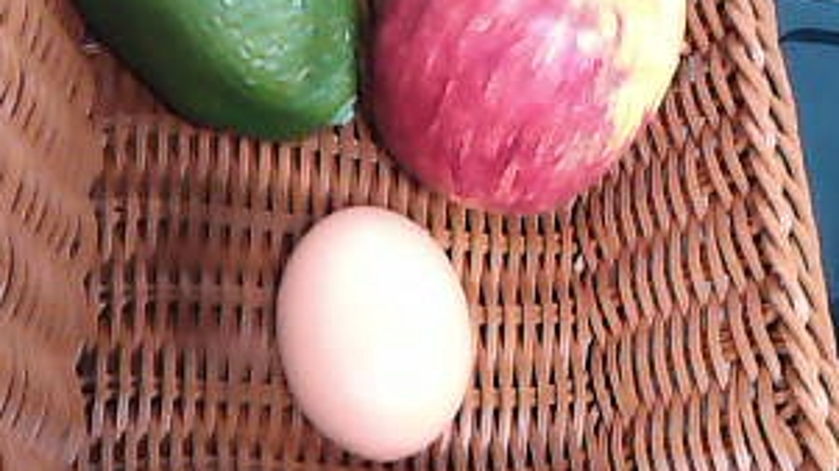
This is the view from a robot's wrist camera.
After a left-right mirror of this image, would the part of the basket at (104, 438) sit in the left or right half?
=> Right.
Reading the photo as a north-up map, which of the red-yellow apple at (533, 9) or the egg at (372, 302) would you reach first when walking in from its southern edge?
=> The egg.
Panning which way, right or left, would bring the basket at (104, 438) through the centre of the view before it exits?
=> Left.
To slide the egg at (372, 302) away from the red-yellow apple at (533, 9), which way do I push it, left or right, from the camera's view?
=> Left.
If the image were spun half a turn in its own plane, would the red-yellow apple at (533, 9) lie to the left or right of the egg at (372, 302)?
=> Left.
